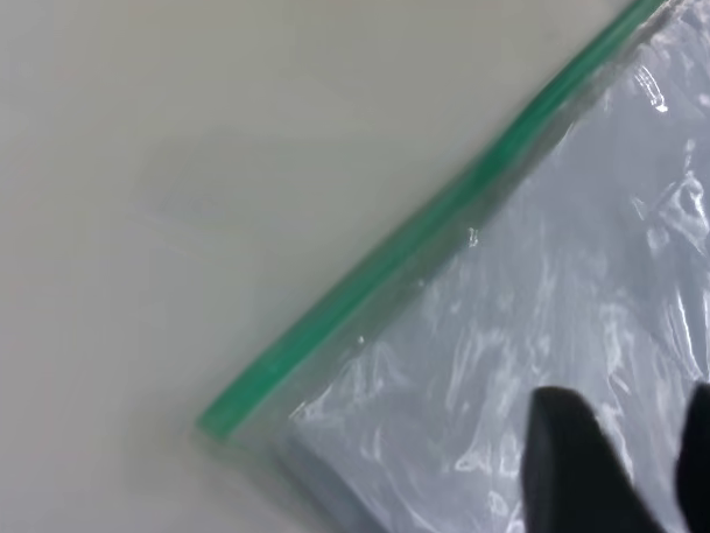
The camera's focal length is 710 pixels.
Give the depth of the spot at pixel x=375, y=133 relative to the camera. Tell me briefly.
Approximately 249mm.
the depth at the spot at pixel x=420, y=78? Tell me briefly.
267mm.
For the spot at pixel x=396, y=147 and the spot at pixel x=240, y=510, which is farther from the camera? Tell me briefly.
The spot at pixel x=396, y=147 is more distant.
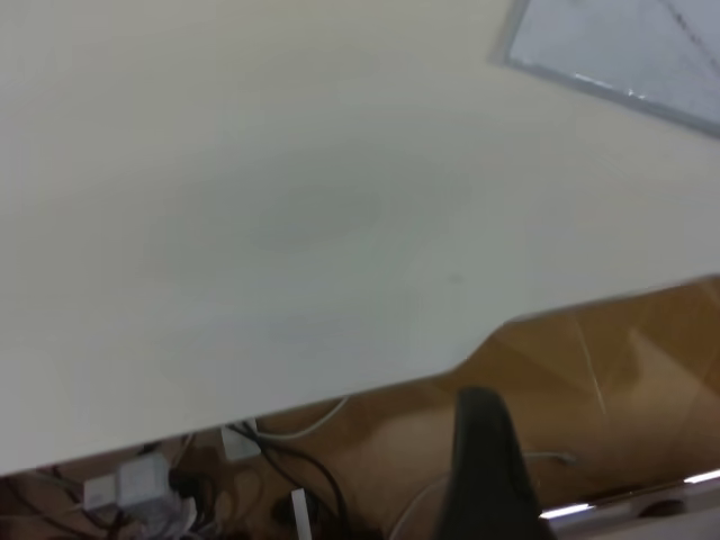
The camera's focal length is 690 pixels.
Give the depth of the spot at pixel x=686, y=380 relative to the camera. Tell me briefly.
Approximately 1256mm.
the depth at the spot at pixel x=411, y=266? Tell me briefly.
461mm.
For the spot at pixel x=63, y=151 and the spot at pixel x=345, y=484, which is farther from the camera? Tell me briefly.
The spot at pixel x=345, y=484 is more distant.
